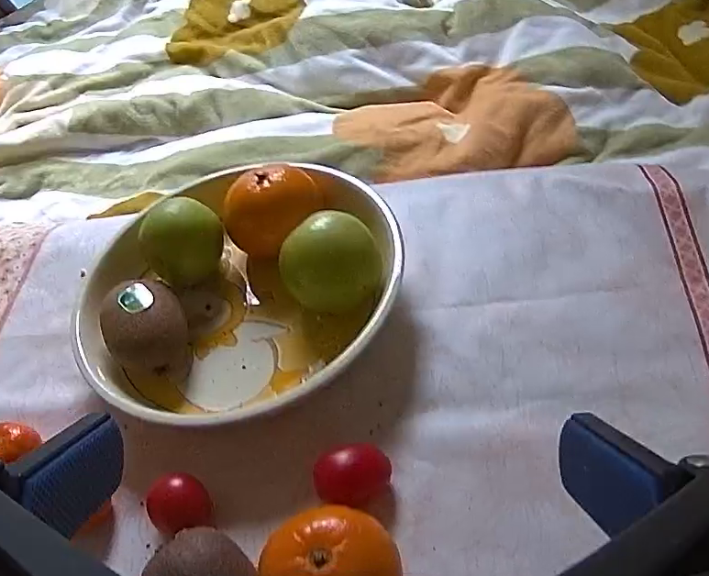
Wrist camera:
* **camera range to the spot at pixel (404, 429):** 13.3in
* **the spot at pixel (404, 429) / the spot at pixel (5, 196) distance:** 32.6in
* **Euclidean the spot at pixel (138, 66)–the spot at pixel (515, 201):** 32.1in
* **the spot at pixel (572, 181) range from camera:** 17.1in
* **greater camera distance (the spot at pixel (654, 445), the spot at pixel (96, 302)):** the spot at pixel (96, 302)
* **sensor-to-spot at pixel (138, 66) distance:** 40.8in
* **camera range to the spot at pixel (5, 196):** 36.4in
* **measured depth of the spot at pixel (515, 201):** 17.0in
